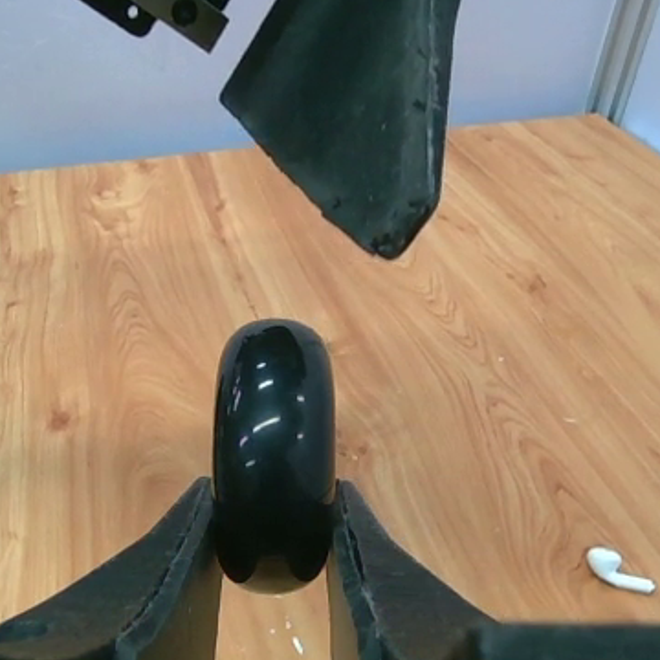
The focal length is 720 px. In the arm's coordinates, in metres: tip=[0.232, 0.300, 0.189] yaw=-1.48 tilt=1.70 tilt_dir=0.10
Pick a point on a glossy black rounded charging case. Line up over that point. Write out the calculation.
Glossy black rounded charging case: pixel (270, 448)
Where the gripper would land: (277, 497)
Error right in the image ~ -0.002 m
Error up in the image ~ -0.020 m (as if seen from straight overhead; perspective puts the point's pixel above the landing spot)
Image right, in the arm's axes = (cos(yaw), sin(yaw)) = (cos(-1.48), sin(-1.48)) = (0.091, -0.996)
Image up, in the arm's axes = (-sin(yaw), cos(yaw)) = (0.996, 0.091)
Move = error right * image right + error up * image up = -0.002 * (0.091, -0.996) + (-0.020) * (0.996, 0.091) = (-0.020, 0.000) m
Goal = tip + move = (0.232, 0.300) + (-0.020, 0.000) = (0.212, 0.300) m
Distance to move = sqrt((-0.020)**2 + 0.000**2) = 0.02000 m
Lined up already (within 0.02 m)? 0.02000 >= 0.02, so no
